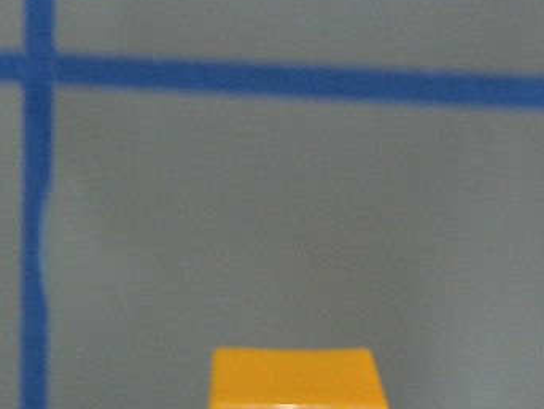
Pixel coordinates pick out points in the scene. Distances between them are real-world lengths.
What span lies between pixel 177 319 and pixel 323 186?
6.2 centimetres

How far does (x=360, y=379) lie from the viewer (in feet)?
0.468

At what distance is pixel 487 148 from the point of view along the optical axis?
0.729 feet

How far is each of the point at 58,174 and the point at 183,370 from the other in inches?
2.92

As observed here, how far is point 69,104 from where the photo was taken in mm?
227

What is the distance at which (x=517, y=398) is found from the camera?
9.21 inches

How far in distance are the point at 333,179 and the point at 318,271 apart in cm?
2.9

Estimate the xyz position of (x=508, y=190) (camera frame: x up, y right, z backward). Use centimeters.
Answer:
(0.4, 7.0, -22.4)

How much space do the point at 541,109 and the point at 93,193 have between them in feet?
0.454

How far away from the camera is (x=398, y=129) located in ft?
0.727

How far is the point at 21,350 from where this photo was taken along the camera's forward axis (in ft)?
0.786

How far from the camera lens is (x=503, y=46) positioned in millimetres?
217

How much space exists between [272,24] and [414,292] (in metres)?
0.092

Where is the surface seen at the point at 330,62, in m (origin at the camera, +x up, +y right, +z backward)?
(0.042, 0.017, -0.220)

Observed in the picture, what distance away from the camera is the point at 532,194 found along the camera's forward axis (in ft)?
0.734

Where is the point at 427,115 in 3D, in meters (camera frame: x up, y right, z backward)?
(0.027, 0.046, -0.221)

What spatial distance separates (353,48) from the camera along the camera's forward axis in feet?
0.717

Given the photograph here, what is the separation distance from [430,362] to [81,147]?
0.417 feet
